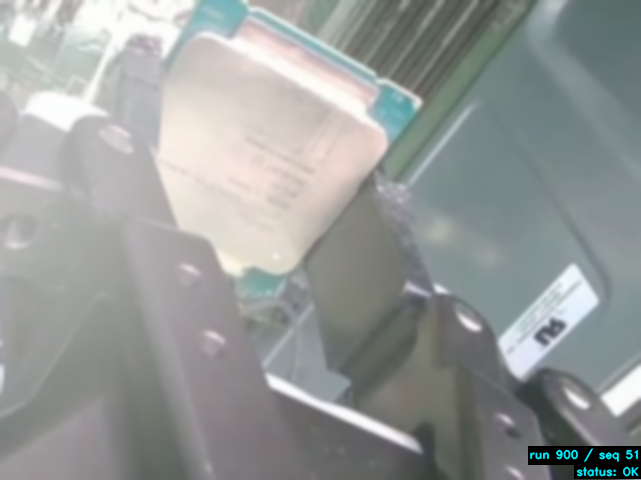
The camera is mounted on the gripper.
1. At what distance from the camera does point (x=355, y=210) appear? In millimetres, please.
153
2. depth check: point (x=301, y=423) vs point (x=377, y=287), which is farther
point (x=377, y=287)
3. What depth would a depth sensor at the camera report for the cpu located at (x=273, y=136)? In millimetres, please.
143
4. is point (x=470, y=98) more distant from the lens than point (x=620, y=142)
Yep.
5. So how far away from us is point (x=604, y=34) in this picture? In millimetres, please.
244
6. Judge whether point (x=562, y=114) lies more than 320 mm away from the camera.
Nope.
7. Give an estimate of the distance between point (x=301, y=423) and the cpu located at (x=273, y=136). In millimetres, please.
68
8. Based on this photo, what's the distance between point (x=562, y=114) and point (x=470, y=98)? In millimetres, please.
51
